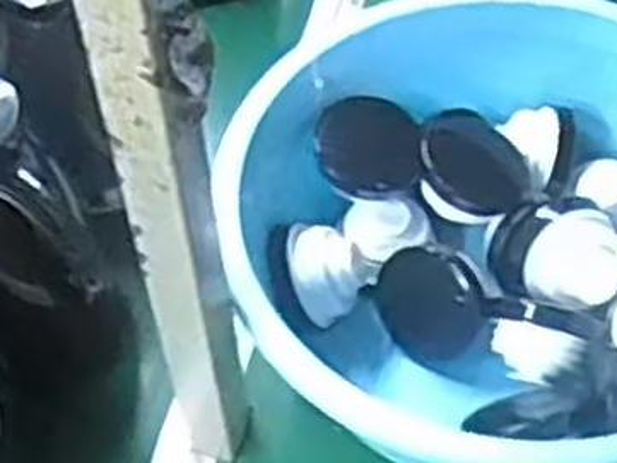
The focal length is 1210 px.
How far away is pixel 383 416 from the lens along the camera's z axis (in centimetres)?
65.6

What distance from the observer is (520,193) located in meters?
0.831

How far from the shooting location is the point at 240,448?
0.789 m

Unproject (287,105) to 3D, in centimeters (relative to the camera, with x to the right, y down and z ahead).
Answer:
(-1.4, -8.6, 82.7)

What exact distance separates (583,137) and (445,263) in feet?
0.528

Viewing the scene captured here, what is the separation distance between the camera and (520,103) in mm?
880

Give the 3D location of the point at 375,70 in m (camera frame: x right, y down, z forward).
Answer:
(0.049, -0.117, 0.881)

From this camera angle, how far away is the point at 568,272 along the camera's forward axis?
0.786 metres

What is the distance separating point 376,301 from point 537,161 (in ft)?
0.523

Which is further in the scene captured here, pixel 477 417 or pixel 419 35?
pixel 419 35

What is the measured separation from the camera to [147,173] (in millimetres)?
561

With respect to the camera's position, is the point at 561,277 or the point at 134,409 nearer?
the point at 561,277

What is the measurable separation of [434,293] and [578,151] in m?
0.165

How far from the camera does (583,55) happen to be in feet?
2.792

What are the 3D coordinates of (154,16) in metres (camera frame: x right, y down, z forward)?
(-0.062, -0.087, 0.489)

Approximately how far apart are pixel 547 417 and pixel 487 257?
5.20 inches

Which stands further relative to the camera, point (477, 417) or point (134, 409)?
point (134, 409)

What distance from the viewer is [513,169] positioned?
842mm

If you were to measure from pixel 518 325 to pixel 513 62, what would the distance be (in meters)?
0.206

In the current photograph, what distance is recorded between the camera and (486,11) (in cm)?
85.4

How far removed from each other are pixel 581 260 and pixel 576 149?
12.5cm
